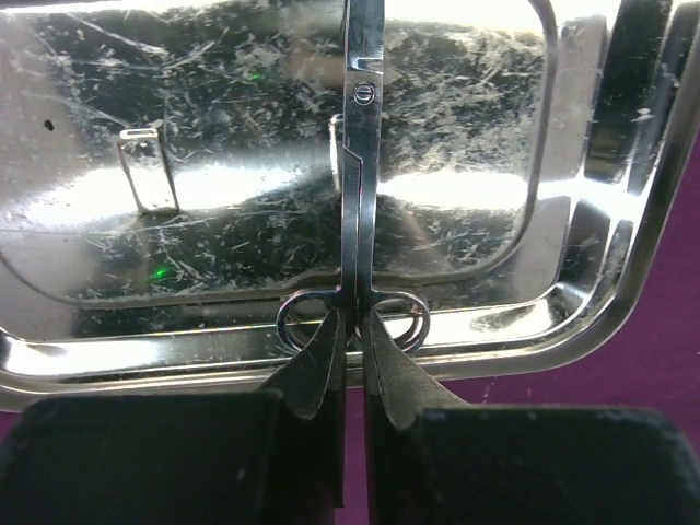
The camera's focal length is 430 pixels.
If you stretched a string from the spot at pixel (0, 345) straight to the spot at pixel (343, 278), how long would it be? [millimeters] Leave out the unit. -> 127
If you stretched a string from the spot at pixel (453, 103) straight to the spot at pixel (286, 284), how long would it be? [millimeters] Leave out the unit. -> 78
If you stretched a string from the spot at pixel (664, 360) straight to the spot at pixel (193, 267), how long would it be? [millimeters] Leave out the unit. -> 191
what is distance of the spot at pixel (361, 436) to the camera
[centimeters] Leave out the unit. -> 18.5
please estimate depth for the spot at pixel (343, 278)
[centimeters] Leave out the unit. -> 13.9
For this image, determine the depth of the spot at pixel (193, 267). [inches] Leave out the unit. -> 5.6
